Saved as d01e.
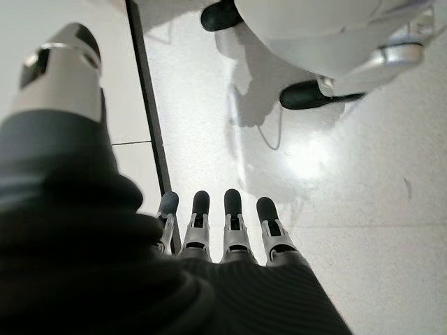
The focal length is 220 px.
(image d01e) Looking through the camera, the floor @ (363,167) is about 54.9 centimeters away.
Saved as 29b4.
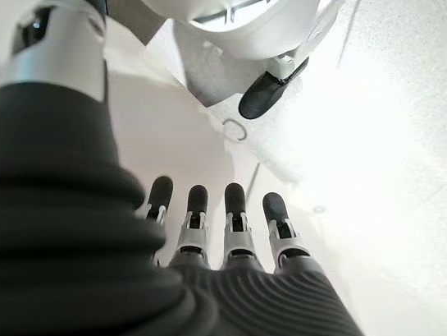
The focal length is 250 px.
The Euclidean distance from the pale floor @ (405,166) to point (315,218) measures 20.8 centimeters.
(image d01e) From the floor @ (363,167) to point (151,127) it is 56.7 centimeters.
